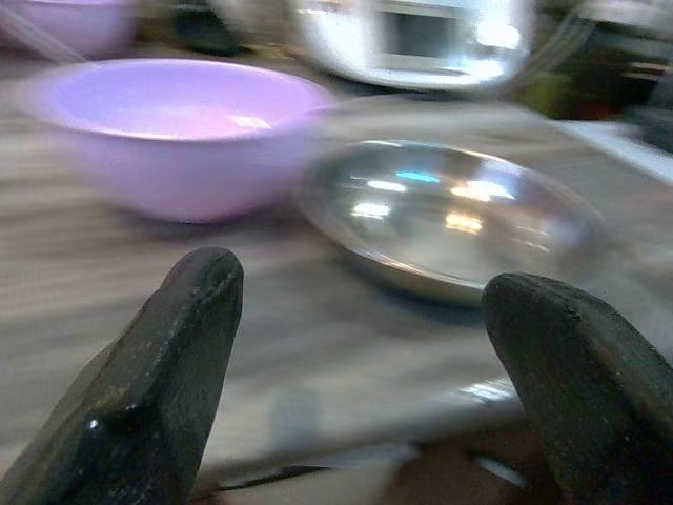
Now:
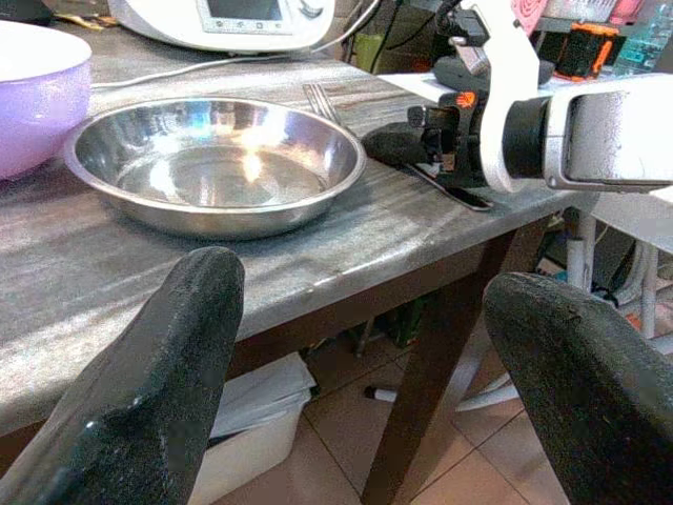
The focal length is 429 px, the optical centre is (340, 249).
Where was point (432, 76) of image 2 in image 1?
[631, 130]
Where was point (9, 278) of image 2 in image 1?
hidden
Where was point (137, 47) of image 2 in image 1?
[314, 78]
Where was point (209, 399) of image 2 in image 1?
on the gripper
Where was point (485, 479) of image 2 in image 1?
out of view
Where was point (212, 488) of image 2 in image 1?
out of view
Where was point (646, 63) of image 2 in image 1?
out of view
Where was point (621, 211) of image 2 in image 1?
out of view
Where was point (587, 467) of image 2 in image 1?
on the gripper
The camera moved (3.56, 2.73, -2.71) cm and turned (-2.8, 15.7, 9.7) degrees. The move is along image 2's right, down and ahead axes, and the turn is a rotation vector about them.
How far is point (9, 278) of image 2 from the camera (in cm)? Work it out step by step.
Same point in image 1: hidden, so can't triangulate
Depth by eye ≈ 18.2 cm
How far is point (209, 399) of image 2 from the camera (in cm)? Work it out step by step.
Same point in image 1: it moves with the camera, so can't triangulate
Depth by eye ≈ 8.0 cm
